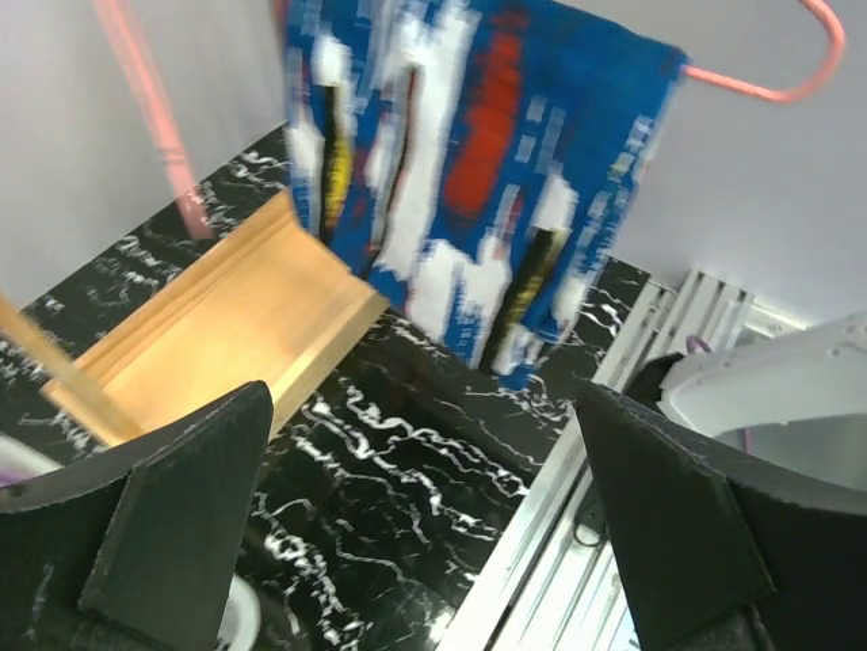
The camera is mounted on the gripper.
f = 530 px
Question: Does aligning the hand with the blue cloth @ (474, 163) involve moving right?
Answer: Yes

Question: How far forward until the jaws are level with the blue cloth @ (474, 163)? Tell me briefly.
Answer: Still 0.186 meters.

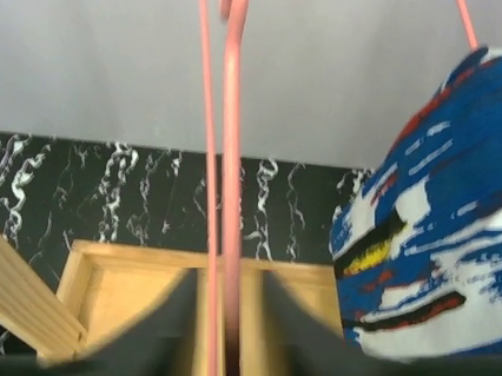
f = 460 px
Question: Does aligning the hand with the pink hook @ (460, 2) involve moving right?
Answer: Yes

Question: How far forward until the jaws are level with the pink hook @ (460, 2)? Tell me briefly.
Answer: Still 0.347 meters.

